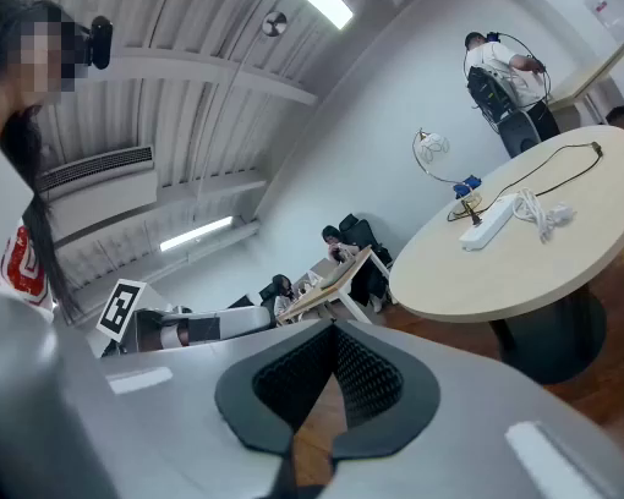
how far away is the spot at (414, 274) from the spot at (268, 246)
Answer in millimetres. 3554 millimetres.
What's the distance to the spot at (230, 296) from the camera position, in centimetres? 367.2 centimetres.
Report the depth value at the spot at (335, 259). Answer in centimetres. 204.0 centimetres.
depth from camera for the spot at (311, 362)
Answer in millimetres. 90 millimetres.
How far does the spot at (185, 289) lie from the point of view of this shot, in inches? 130.0 inches.
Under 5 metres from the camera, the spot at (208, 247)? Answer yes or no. Yes.
